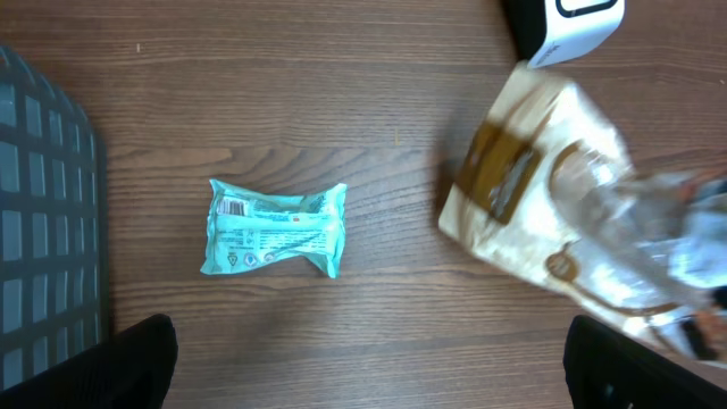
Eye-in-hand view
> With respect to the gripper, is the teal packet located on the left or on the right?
left
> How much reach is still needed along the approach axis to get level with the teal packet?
20.8 cm
